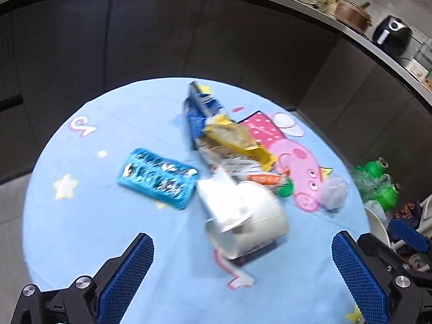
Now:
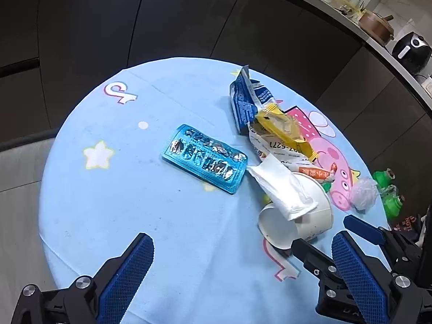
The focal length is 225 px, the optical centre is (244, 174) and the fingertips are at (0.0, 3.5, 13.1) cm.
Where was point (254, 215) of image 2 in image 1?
[204, 227]
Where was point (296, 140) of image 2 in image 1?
[248, 148]
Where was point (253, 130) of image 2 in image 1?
[204, 144]
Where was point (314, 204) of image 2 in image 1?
[249, 214]
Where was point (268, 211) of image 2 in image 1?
[210, 224]
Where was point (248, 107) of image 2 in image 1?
[199, 122]
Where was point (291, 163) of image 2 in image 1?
[241, 172]
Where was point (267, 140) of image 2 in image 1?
[218, 152]
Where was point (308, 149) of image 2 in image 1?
[264, 155]
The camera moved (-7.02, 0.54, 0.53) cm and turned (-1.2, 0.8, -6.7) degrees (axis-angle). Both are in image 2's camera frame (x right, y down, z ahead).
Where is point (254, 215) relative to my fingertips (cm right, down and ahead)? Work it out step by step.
Same point in image 1: (204, 227)
Lens distortion: small
With the camera's turn undone = (204, 227) rotated by (1.2, -0.8, 6.7) degrees = (195, 217)
Parallax in x = 195 - 254 = -59 px
Pixels from centre = 195 - 244 = -49 px
Depth = (focal length * move right - pixels from centre * move ahead) / parallax = (225 * (-7.02) - (-49) * 0.53) / (-59) = (-1579.5 - (-25.97)) / (-59) = -1553.53 / (-59) = 26.3 cm
Right of the camera = (x - centre x) * depth / focal length = (254 - 244) * 26.3 / 225 = 1.2 cm
Down from the camera = (y - centre y) * depth / focal length = (215 - 174) * 26.3 / 225 = 4.8 cm
From the fingertips = (right, down, depth) - fingertips = (1.2, 4.8, 26.3) - (0.0, 3.5, 13.1) = (1.2, 1.3, 13.2) cm
Between the fingers? no
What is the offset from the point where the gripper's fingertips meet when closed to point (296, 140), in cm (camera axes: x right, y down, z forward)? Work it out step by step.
Same point in image 1: (248, 148)
Lens distortion: small
With the camera's turn undone = (248, 148) rotated by (1.2, -0.8, 6.7) degrees = (248, 144)
Parallax in x = 248 - 296 = -48 px
Pixels from centre = 248 - 244 = 4 px
Depth = (focal length * move right - pixels from centre * move ahead) / parallax = (225 * (-7.02) - 4 * 0.53) / (-48) = (-1579.5 - 2.12) / (-48) = -1581.62 / (-48) = 33.0 cm
Right of the camera ≈ 7.7 cm
Down from the camera ≈ -5.1 cm
From the fingertips = (right, down, depth) - fingertips = (7.7, -5.1, 33.0) - (0.0, 3.5, 13.1) = (7.7, -8.6, 19.9) cm
Between the fingers? no
